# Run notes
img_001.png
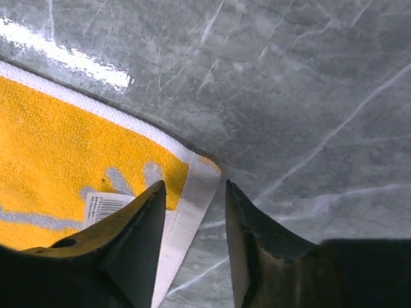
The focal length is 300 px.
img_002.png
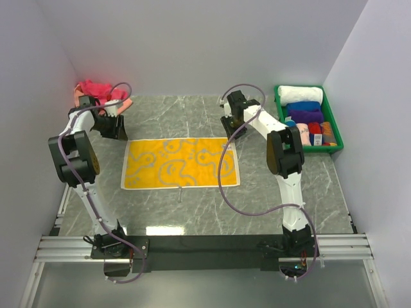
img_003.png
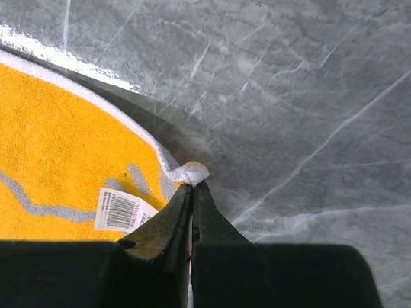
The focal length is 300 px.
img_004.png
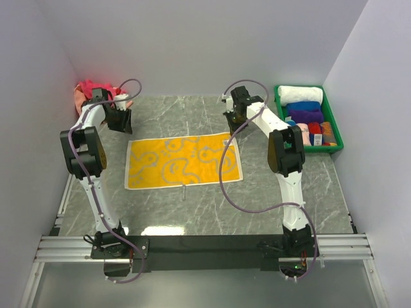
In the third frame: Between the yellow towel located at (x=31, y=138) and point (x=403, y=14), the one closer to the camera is point (x=403, y=14).
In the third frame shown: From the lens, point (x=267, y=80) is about 14.1 cm away.
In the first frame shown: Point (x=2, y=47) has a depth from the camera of 12.9 cm.
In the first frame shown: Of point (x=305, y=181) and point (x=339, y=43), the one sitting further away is point (x=305, y=181).
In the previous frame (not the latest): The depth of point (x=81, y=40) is 14.1 cm.
